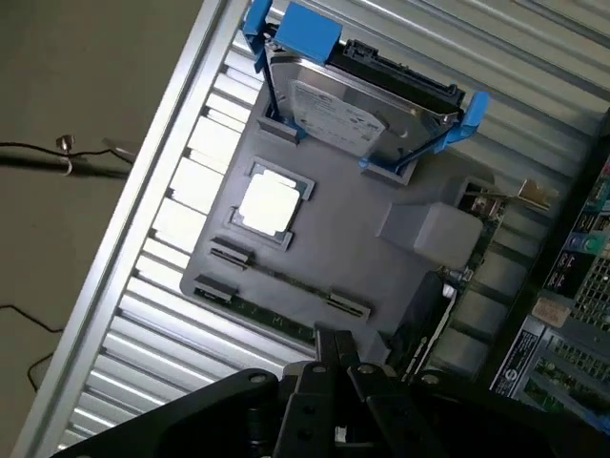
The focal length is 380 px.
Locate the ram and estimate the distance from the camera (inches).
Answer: (271,321), 12.6 inches
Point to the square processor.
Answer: (269,202)
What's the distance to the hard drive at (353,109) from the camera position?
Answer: ~8.1 inches
